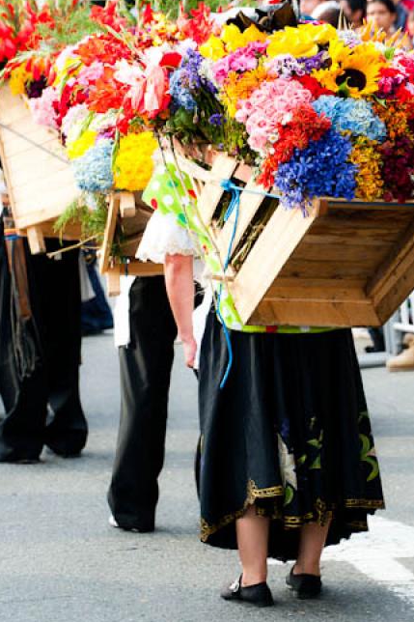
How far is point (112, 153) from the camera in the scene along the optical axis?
1099cm

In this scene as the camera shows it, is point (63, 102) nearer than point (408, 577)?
No

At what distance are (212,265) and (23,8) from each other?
4.84m

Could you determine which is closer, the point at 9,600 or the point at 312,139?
the point at 312,139

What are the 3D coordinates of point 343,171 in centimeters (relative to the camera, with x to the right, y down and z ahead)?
(40, -41, 829)

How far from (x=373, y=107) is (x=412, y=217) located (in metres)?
0.49

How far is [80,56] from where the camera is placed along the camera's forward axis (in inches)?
433

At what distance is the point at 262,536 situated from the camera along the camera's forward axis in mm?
9672

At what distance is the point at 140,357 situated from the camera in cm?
1203

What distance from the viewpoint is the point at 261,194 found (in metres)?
8.92

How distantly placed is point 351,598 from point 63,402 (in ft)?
18.9

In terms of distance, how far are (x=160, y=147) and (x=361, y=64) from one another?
4.60ft

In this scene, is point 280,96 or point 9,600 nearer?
point 280,96

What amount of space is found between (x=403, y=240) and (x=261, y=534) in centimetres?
119

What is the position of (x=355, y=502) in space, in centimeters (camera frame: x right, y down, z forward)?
(50, 65, 966)

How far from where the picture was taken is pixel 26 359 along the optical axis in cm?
1508

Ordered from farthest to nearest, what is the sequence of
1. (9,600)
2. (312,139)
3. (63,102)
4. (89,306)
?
(89,306)
(63,102)
(9,600)
(312,139)

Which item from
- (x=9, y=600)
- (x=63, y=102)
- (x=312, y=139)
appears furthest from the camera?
(x=63, y=102)

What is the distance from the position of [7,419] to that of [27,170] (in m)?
1.62

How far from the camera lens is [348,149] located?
831 centimetres

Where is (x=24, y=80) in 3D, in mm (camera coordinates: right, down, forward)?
(-881, -1112, 13787)

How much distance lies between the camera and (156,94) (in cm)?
934

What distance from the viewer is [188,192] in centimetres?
983
